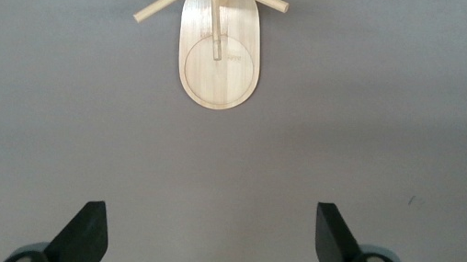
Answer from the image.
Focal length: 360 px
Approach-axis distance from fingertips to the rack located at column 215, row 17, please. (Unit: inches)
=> 11.6
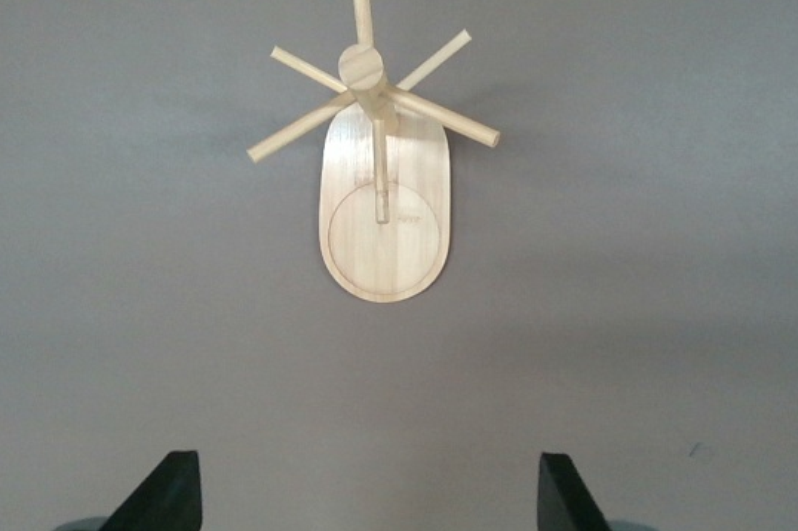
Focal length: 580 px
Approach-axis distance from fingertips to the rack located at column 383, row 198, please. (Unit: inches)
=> 11.0
